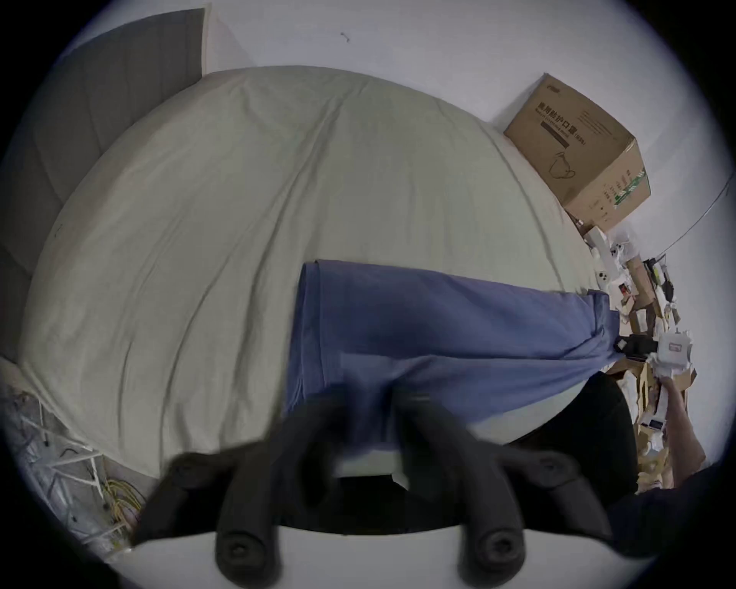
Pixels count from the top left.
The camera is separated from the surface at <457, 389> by 17 cm.
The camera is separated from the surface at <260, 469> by 5 cm.
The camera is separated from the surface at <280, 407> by 13 cm.
